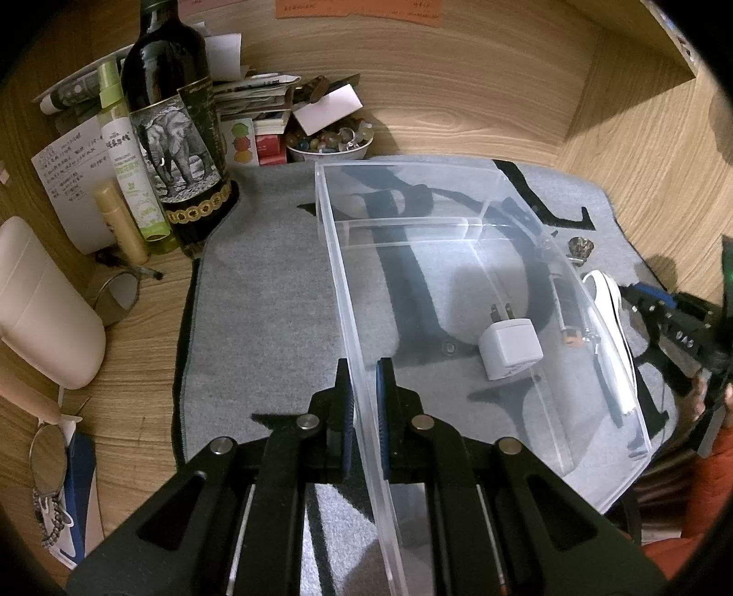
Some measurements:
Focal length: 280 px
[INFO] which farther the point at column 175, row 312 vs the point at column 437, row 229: point at column 437, row 229
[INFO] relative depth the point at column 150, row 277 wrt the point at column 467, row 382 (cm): 4
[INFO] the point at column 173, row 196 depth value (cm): 17
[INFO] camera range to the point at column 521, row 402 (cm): 17
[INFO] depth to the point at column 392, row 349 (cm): 19
